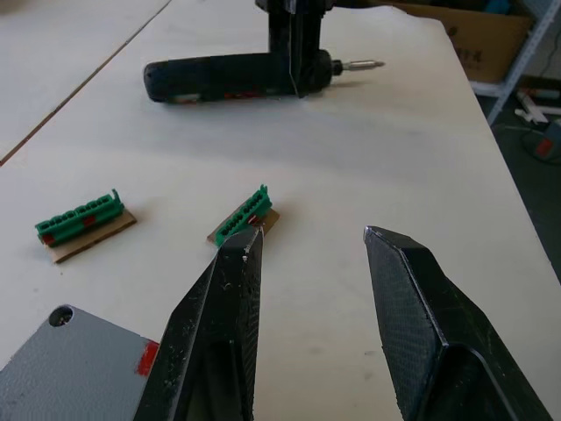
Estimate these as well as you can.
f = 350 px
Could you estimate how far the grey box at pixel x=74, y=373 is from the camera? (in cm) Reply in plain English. From the viewpoint of this photo, the grey box at pixel x=74, y=373 is 10.8 cm away.
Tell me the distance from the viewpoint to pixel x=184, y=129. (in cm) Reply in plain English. Relative to the camera, pixel x=184, y=129 sits at a depth of 27.4 cm.
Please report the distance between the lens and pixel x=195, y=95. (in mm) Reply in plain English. Pixel x=195, y=95 has a depth from the camera of 291 mm.
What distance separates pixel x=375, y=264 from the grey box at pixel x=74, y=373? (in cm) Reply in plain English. The distance separating pixel x=375, y=264 and the grey box at pixel x=74, y=373 is roughly 10.0 cm.
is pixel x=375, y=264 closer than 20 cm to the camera yep
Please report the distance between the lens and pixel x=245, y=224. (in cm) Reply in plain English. Seen from the camera, pixel x=245, y=224 lies at a depth of 20.8 cm.
